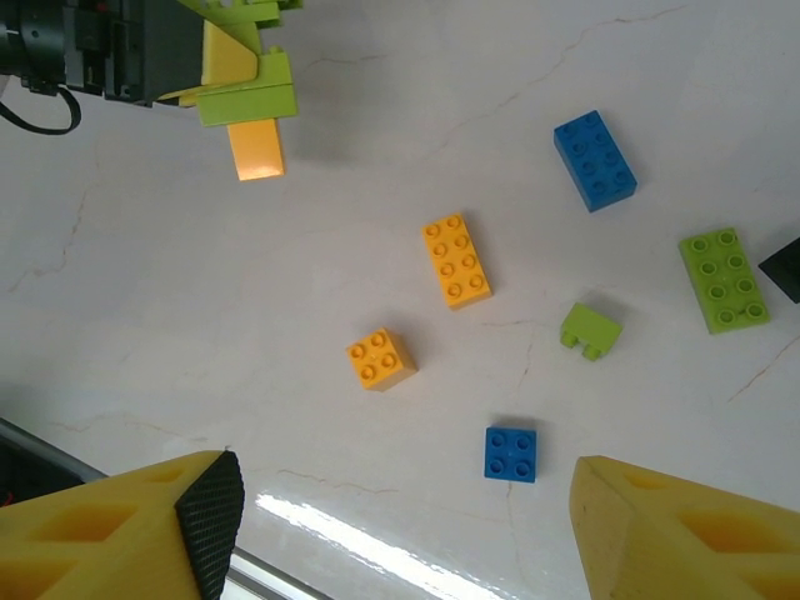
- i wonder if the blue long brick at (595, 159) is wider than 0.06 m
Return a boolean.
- false
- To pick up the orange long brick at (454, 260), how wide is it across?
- around 0.032 m
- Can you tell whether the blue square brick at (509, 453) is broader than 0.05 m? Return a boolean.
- false
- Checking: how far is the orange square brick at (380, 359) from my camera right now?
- around 0.326 m
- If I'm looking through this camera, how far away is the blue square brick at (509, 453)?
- around 0.310 m
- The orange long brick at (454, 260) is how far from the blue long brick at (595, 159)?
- around 0.118 m
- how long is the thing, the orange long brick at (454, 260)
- around 0.066 m
